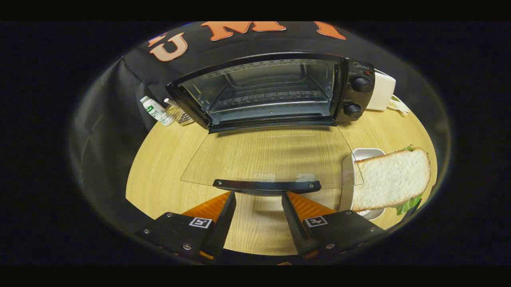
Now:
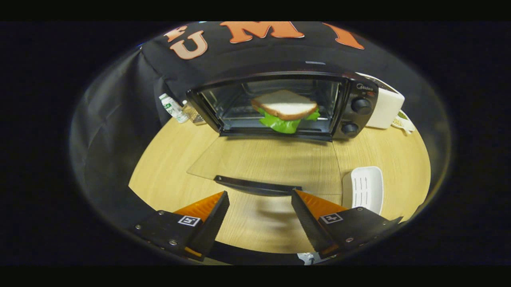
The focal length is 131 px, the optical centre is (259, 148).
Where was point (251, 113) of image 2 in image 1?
[240, 105]
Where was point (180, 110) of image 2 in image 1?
[164, 111]
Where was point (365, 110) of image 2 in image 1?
[367, 88]
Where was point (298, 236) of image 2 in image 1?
hidden
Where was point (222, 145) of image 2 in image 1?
[214, 143]
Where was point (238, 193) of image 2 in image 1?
[241, 195]
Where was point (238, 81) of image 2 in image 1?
[225, 65]
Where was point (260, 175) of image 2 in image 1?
[263, 171]
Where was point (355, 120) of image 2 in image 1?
[357, 99]
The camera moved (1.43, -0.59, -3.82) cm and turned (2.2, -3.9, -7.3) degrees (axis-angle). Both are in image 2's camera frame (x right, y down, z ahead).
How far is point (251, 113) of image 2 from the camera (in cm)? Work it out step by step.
Match in image 1: (240, 105)
Lens distortion: too large to triangulate
Depth by eye ≈ 36.0 cm
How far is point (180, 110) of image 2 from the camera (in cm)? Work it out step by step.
Match in image 1: (164, 111)
Lens distortion: too large to triangulate
Depth by eye ≈ 51.2 cm
